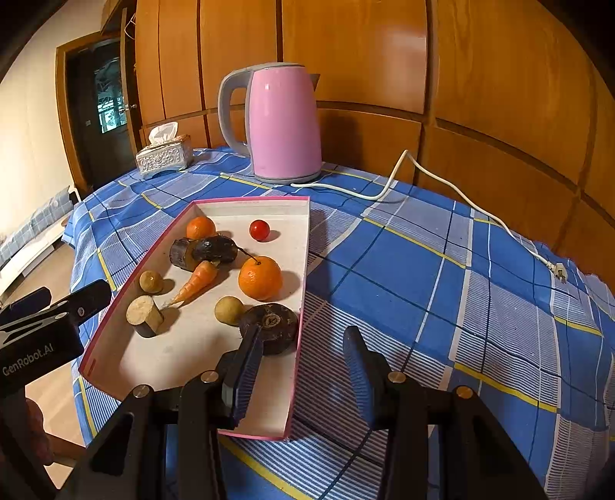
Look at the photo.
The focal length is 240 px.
Prompt: Moving the orange near column 261, row 275 so it sits at the pink kettle: farther from the camera, or closer to the camera?
Response: Farther

Prompt: Is the orange near column 261, row 275 narrow enough for a parallel gripper with a 60 millimeters stroke?
Response: Yep

Prompt: in the photo, does the cherry tomato near column 259, row 228 have to go down or up to get to the pink kettle?
Response: Up

Prompt: The small yellow fruit near column 229, row 308 is the goal; which way does the pink kettle move relative to the camera: farther or closer?
Response: Closer

Prompt: Which way does the orange near column 261, row 275 have to go in the picture to reach the pink kettle? Up or down?
Response: Up

Prompt: Which direction on screen, down or up, brings the small yellow fruit near column 229, row 308 to the pink kettle?
Response: Up

